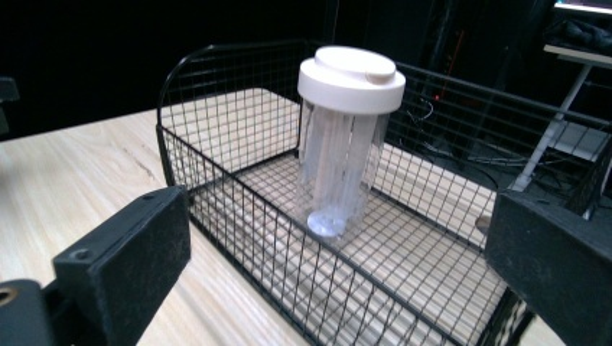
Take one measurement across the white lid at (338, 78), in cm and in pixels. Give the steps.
Actual span: about 7.9 cm
Edges: (301, 72), (403, 89)
Apparent span = sqrt((403 - 301)^2 + (89 - 72)^2) = 103 px
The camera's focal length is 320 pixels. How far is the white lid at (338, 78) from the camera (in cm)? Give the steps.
Distance = focal length * actual span / apparent span = 320 * 7.9 / 103 = 24.5 cm
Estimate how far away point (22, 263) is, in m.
0.278
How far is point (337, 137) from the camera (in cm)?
25.0
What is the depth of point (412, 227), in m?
0.363
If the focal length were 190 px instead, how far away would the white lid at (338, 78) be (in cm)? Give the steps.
Distance = focal length * actual span / apparent span = 190 * 7.9 / 103 = 14.6 cm
